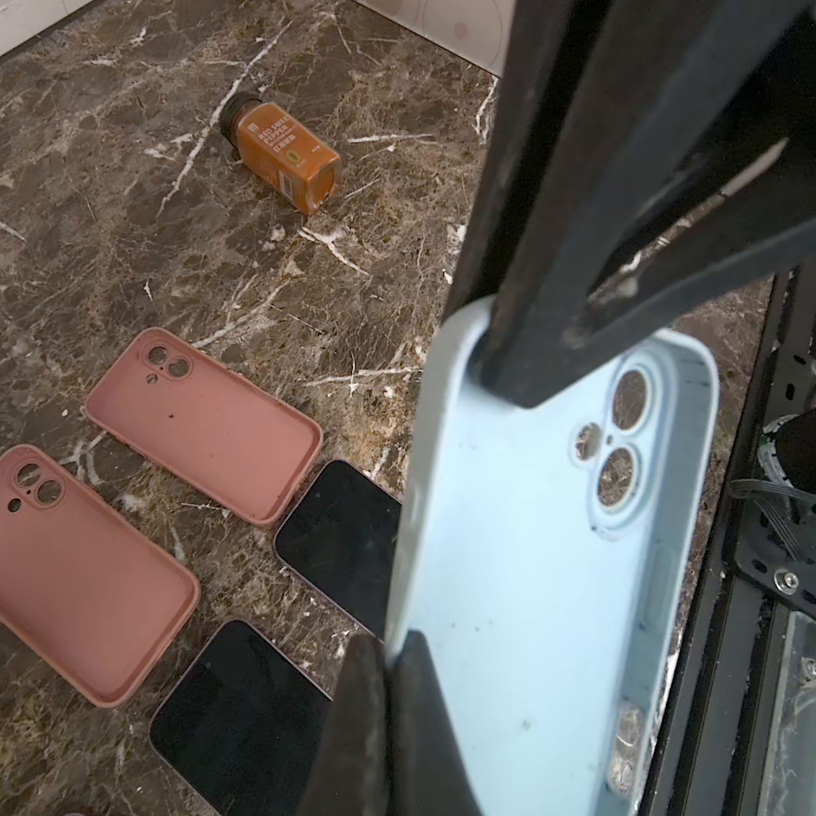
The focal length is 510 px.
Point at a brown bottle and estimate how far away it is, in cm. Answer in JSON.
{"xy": [273, 142], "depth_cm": 40.7}
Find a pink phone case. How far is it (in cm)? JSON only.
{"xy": [92, 594], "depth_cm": 29.5}
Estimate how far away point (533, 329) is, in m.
0.083
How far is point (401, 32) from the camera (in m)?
0.561
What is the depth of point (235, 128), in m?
0.420
